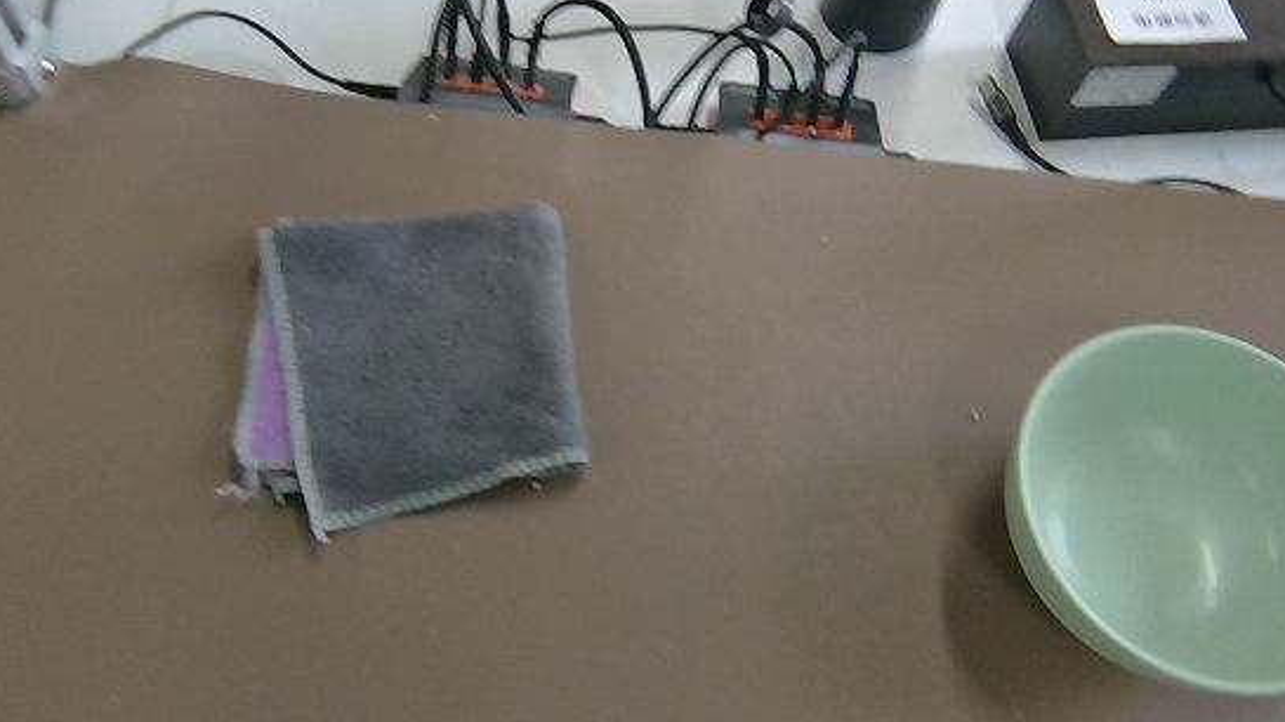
- What is the Euclidean distance between the grey cloth at (423, 324) and the green bowl at (1198, 499)? Report lengths in cm. Digits only.
= 31.1
- Do you know how wide the grey cloth at (423, 324) is? Report lengths in cm. Digits only.
= 11.0
- What depth does the camera see the green bowl at (1198, 499) at? Report lengths in cm. Digits only.
= 42.2
- Estimate how far from the lens the grey cloth at (423, 324) is. Report lengths in cm. Digits only.
= 43.5
